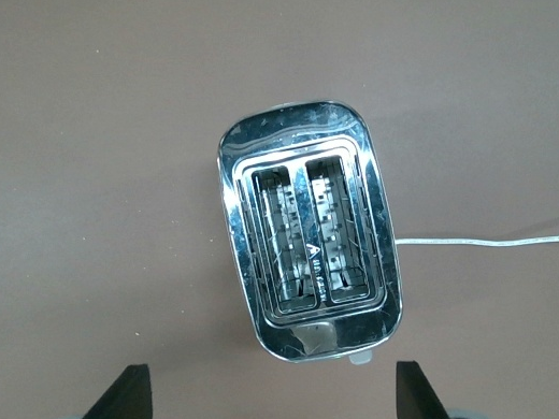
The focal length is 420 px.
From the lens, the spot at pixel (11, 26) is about 60.0 cm away.
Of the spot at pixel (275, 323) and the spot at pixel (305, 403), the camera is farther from the spot at pixel (305, 403).
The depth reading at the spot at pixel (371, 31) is 56.2 cm.
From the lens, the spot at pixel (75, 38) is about 59.3 cm away.
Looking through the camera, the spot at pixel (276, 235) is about 49.6 cm away.
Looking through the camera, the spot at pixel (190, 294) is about 59.1 cm away.
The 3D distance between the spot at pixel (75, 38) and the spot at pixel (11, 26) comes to 9.2 cm.
